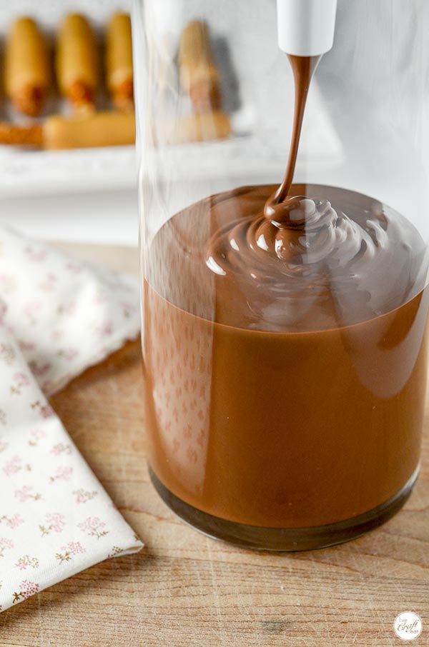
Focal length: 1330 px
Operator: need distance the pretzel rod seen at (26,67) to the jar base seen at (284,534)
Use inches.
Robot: 20.7 inches.
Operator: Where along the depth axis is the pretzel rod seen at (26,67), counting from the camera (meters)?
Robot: 0.932 meters.
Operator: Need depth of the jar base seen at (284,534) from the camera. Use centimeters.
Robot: 50.4 centimeters.
